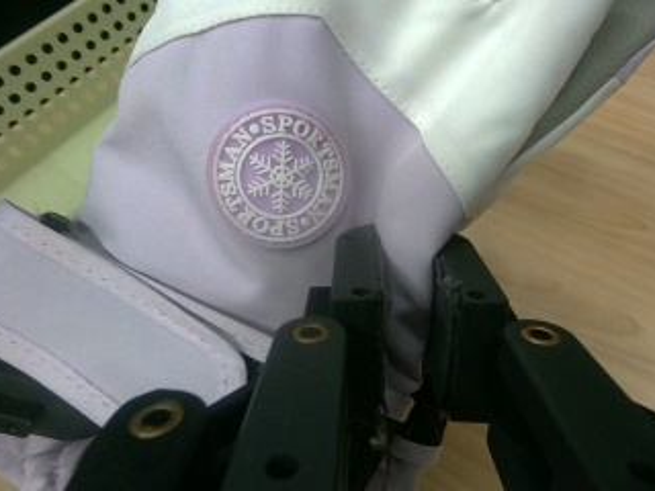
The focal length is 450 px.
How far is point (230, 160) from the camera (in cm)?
9.3
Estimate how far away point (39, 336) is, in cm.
9.7
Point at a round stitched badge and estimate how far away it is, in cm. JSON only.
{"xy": [275, 158], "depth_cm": 9.2}
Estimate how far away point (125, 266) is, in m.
0.097
